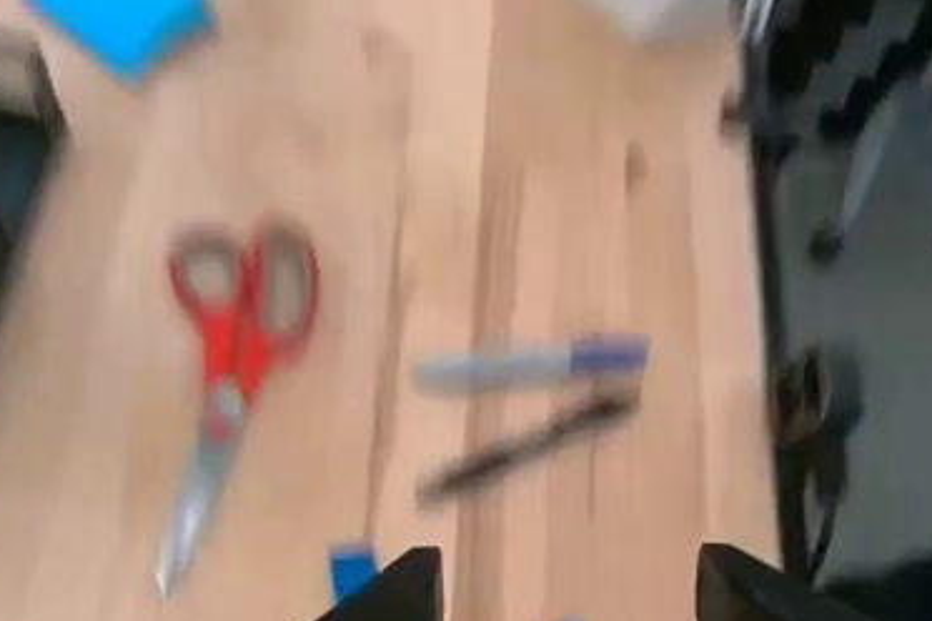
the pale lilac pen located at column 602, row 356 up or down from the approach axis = down
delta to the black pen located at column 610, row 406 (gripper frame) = 5.5 cm right, 8.5 cm down, 33.2 cm forward
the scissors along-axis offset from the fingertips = 31.6 cm
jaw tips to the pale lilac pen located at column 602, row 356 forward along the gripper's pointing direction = 34.5 cm
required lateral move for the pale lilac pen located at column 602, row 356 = right
